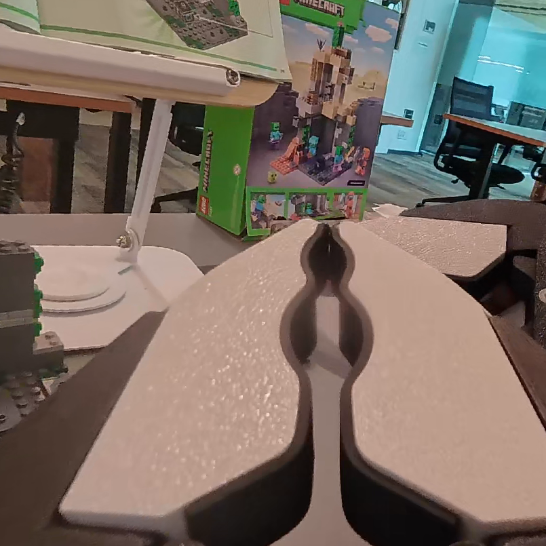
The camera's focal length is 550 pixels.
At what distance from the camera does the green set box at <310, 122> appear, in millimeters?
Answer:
594
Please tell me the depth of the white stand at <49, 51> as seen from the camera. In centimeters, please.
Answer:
31
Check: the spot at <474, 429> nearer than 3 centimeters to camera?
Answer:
No.
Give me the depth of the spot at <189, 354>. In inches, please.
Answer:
3
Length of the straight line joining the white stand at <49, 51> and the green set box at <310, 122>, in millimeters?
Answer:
330
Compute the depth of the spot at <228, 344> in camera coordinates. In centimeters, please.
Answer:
9
